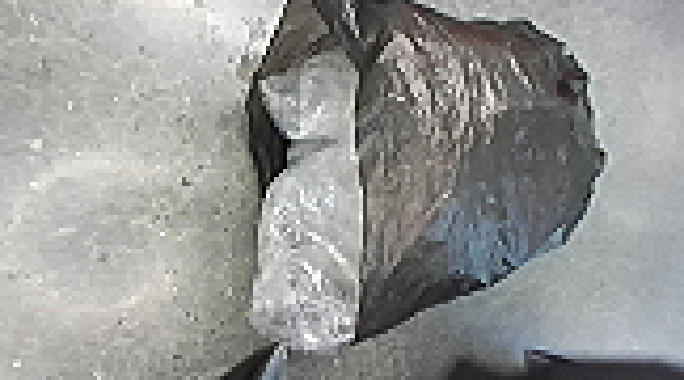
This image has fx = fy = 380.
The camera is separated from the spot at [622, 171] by 29.9 inches.
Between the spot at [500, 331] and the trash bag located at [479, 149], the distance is 17.6 inches.
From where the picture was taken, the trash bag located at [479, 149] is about 10.7 inches away.
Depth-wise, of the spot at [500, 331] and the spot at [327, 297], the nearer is the spot at [327, 297].
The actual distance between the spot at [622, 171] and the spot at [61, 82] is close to 36.0 inches.
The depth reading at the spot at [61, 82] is 14.1 inches.
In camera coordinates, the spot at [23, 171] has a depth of 13.8 inches.
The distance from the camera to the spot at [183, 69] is 15.9 inches.
